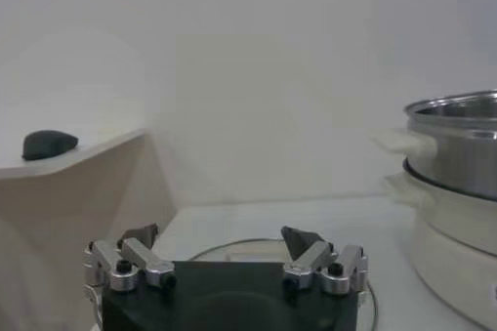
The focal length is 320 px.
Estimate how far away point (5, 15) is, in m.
0.785
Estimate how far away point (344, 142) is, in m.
0.681
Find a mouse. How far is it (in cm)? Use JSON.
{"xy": [47, 144], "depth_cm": 51.5}
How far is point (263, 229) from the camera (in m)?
0.615
